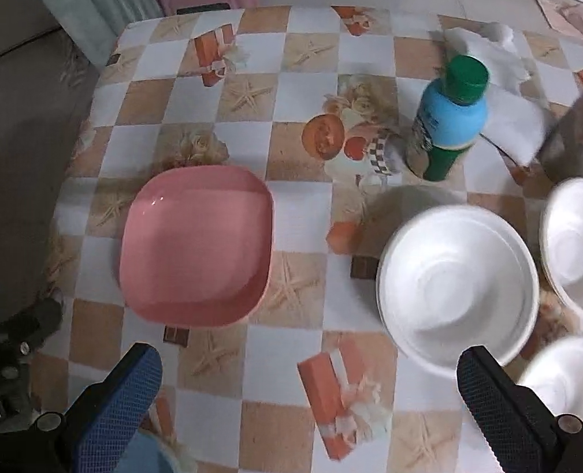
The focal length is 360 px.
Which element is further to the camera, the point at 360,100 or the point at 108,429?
the point at 360,100

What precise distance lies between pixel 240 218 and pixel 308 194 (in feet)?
0.206

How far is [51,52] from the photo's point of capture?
1.253m

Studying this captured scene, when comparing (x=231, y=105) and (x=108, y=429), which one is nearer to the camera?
(x=108, y=429)

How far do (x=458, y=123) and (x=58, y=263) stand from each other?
385 millimetres

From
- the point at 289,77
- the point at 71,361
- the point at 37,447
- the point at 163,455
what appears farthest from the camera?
the point at 289,77

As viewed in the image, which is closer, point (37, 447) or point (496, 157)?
point (37, 447)

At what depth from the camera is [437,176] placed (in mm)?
286

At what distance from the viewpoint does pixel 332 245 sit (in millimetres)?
296

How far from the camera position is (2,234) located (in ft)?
3.302

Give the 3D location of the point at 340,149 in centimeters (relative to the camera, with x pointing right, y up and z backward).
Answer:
(4.5, 8.1, -32.0)

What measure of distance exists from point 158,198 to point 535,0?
169.3 cm

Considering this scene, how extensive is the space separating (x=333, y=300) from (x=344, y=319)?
18 mm

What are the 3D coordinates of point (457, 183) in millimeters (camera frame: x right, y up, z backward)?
(151, 49, -297)

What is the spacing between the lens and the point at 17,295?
3.031 feet

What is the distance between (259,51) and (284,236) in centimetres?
21.9

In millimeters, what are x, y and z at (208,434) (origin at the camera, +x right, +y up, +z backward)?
(-72, -167, -263)

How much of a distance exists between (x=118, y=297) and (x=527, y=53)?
1.767 ft

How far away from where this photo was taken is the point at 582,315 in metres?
0.210

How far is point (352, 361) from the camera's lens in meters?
0.268

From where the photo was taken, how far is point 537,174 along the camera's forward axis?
0.290 meters

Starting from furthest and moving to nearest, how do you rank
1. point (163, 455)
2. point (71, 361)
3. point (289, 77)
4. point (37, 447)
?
1. point (289, 77)
2. point (71, 361)
3. point (163, 455)
4. point (37, 447)

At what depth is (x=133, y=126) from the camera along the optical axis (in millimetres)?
353
